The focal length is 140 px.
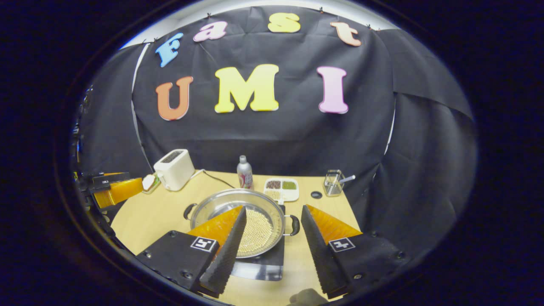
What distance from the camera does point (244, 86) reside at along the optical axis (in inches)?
23.50

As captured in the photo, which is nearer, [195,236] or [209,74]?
[195,236]

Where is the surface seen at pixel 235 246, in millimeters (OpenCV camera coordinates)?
(-31, 84, 85)

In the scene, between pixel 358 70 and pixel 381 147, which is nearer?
pixel 358 70

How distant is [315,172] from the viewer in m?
0.785

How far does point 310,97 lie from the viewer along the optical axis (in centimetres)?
59.8

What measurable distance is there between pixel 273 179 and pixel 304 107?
17.13 inches

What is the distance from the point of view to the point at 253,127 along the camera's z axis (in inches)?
26.98

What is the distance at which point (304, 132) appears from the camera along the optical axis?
678mm

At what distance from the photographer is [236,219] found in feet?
0.371

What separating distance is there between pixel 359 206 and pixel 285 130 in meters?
0.887

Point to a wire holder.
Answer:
(332,182)

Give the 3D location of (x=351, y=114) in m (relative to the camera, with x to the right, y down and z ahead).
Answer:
(0.417, -0.255, 0.609)

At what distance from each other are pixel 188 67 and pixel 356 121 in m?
1.059

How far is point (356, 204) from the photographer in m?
0.888

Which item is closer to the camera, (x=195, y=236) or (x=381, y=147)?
(x=195, y=236)

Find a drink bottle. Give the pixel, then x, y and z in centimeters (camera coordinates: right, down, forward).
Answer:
[245, 172], at (-11.5, 7.4, 54.3)

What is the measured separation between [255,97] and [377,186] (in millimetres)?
987

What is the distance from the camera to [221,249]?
0.211 ft
